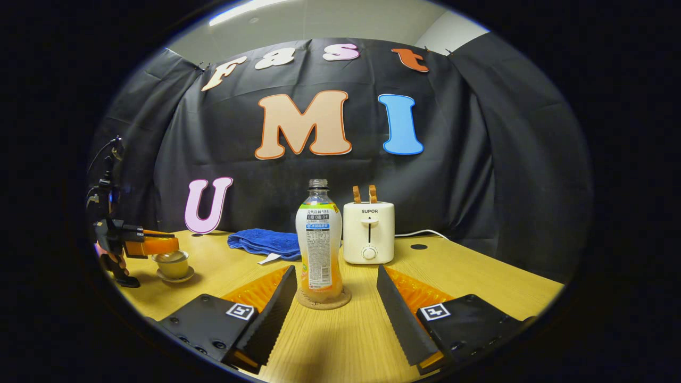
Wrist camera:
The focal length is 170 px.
Q1. To pick up the bottle near (317,217), how wide is it across in m? Digits only.
A1. 0.058

Q2. hey which is further back, the towel near (261,241) or the round cork-like coaster near (334,304)
A2. towel

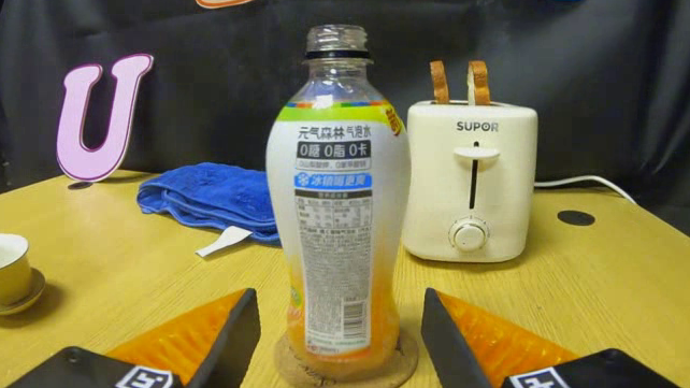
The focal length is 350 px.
Q3. hey which is further back, the bottle near (335,141) or the round cork-like coaster near (312,383)
A3. round cork-like coaster

